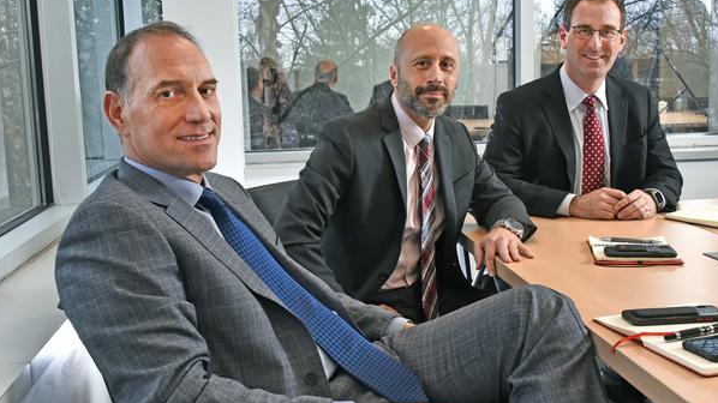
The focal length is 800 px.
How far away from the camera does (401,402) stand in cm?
164

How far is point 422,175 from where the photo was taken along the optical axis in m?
2.49

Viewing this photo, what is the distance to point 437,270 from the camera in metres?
2.57

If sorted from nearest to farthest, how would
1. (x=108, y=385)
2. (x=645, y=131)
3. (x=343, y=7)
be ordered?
(x=108, y=385) → (x=645, y=131) → (x=343, y=7)

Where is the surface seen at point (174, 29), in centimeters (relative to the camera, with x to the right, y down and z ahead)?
(-38, -36, 166)

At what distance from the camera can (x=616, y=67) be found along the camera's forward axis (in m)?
4.74

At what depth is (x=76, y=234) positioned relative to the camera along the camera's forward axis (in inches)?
54.2

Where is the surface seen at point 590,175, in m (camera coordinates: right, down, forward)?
(0.87, -0.10, 2.96)

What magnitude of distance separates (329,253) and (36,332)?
1125 millimetres

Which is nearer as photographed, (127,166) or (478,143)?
(127,166)

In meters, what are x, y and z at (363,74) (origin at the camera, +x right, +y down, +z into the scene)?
(0.02, -0.73, 4.60)

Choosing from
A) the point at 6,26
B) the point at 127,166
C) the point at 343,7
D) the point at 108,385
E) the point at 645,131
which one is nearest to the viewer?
the point at 108,385

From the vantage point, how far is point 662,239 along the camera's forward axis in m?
2.22

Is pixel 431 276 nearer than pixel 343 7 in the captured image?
Yes

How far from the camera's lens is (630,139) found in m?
3.00

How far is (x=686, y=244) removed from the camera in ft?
7.37

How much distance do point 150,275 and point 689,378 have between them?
2.93 ft

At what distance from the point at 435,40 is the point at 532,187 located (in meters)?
0.65

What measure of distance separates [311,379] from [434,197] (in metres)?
1.11

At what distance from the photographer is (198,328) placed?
4.79 ft

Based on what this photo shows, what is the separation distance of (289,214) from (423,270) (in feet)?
1.56

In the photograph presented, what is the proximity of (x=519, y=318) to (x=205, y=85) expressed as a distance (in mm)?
809

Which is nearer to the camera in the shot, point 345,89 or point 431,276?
point 431,276
